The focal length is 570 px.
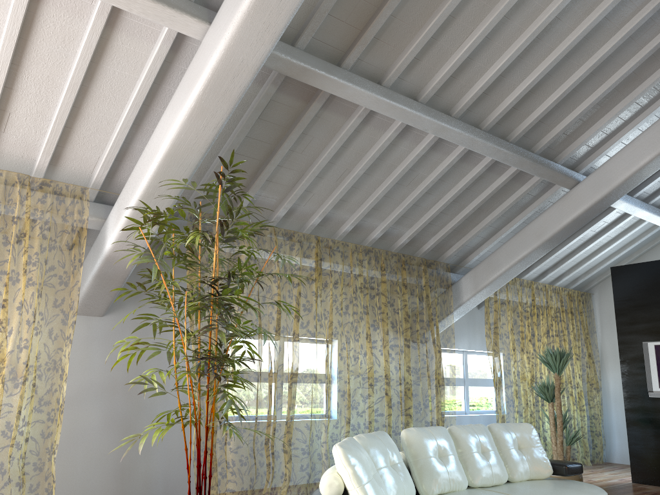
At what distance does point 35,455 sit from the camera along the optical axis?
9379 mm

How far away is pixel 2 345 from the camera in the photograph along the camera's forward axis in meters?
15.2

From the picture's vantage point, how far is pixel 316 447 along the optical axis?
9.68m

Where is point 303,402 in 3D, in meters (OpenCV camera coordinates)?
(-0.47, 2.73, 10.06)

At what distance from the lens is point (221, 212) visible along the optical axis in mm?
5440

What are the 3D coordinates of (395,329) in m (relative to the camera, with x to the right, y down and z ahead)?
(1.30, 1.62, 11.34)

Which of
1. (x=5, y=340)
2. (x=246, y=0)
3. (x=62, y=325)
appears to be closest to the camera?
(x=246, y=0)

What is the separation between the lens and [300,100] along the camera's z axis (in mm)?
4590

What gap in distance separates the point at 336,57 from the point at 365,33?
0.29 meters

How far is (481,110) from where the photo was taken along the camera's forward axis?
17.2 feet

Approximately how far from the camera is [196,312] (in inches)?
156

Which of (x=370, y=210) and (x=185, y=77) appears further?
(x=370, y=210)

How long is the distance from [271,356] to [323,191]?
17.4 feet

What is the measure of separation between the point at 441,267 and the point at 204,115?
29.6ft

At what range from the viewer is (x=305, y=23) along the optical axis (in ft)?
13.2

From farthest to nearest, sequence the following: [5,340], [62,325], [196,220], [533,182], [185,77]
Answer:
1. [196,220]
2. [5,340]
3. [62,325]
4. [533,182]
5. [185,77]

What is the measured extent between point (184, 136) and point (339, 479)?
7.79 feet

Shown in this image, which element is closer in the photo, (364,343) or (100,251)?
(100,251)

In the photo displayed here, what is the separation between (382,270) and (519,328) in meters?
3.96

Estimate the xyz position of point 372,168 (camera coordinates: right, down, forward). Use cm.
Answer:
(41, -76, 550)

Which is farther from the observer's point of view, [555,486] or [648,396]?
[648,396]

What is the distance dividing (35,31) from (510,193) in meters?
4.90

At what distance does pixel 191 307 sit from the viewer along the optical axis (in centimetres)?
367
